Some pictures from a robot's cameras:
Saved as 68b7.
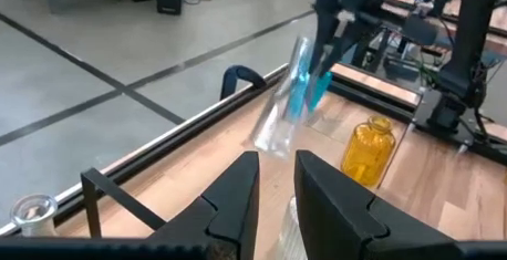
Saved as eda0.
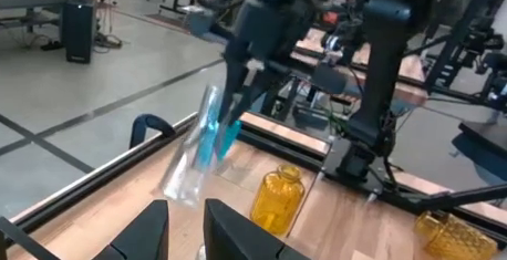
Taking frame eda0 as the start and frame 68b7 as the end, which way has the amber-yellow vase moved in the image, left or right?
right
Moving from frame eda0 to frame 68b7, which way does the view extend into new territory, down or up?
down
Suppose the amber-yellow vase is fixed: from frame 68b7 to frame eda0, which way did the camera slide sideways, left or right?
right
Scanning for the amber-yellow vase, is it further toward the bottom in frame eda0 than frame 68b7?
yes
